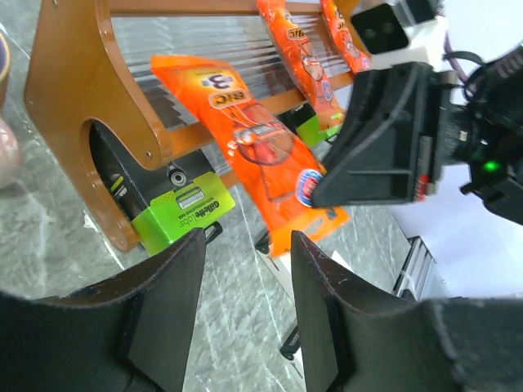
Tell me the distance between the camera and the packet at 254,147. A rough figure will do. 21 cm
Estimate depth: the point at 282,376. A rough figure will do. 43 cm
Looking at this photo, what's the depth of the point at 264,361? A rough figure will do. 42 cm
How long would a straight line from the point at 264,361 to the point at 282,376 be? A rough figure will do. 4 cm
